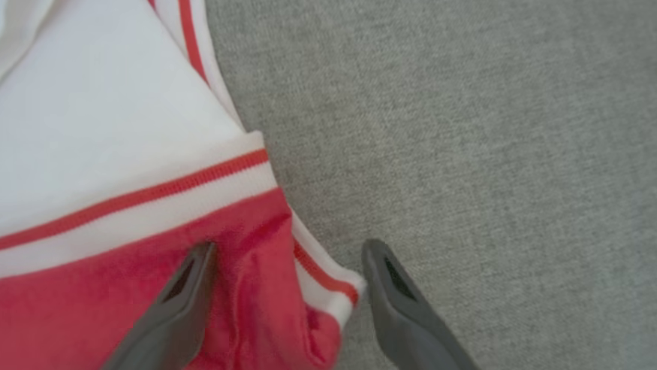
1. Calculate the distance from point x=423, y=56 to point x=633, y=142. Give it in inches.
Around 2.7 inches, point to point.
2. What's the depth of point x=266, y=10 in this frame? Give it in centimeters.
Maybe 12.1 centimeters.
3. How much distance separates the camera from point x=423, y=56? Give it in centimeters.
The camera is 12.0 centimeters from point x=423, y=56.
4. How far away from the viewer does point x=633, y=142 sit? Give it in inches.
4.6 inches.
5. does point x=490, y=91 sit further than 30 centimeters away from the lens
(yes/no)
no
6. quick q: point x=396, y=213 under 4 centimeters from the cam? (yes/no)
no
